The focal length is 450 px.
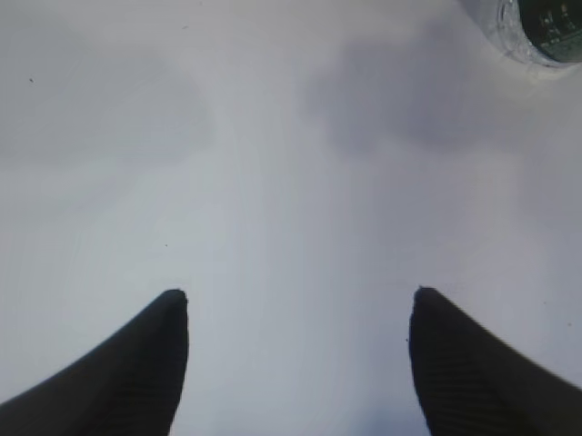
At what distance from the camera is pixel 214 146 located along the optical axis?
0.847 feet

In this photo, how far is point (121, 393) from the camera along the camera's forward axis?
3.08 inches

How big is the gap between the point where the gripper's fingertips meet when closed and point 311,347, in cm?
16.9

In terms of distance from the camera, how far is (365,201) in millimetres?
266

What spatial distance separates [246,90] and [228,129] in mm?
24

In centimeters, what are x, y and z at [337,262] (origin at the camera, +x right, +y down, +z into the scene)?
(2.8, 3.6, 27.1)

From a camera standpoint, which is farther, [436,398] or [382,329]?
[382,329]

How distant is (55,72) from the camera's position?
0.818 feet

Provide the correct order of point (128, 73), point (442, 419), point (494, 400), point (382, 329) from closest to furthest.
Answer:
point (494, 400), point (442, 419), point (128, 73), point (382, 329)

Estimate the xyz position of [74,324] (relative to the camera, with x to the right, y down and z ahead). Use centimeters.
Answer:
(-13.0, 7.3, 27.0)

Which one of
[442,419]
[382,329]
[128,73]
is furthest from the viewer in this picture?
[382,329]

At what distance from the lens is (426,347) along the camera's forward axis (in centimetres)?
10.7

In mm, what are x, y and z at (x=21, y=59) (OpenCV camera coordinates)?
(-148, -79, 248)

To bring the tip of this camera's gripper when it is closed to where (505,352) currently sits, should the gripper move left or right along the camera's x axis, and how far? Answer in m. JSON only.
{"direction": "right", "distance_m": 0.038}

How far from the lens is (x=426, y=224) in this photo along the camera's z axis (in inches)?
10.64

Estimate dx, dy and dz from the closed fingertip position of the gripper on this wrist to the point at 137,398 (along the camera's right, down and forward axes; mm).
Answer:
(-32, 6, -34)

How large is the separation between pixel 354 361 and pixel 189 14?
0.227 meters

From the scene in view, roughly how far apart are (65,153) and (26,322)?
0.343ft

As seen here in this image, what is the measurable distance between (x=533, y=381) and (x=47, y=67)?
0.268 m

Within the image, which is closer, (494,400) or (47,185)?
(494,400)

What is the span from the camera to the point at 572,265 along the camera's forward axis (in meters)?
0.279

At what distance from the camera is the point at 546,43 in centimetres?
20.7

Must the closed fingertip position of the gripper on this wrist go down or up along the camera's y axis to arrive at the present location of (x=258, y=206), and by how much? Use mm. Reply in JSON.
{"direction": "up", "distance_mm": 30}

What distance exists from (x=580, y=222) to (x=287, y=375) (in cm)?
20.3

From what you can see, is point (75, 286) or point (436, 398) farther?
point (75, 286)

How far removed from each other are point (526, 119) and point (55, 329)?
30.5 centimetres

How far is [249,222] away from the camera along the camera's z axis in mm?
265
